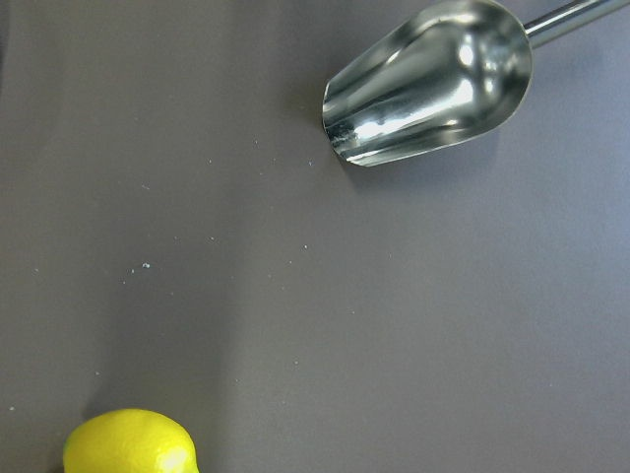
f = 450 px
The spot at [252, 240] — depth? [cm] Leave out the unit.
34.4
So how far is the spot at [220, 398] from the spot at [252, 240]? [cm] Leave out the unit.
12.0
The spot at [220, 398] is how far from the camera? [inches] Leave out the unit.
13.4
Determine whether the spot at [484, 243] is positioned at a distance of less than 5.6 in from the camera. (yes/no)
no
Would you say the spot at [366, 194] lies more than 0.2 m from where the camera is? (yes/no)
yes
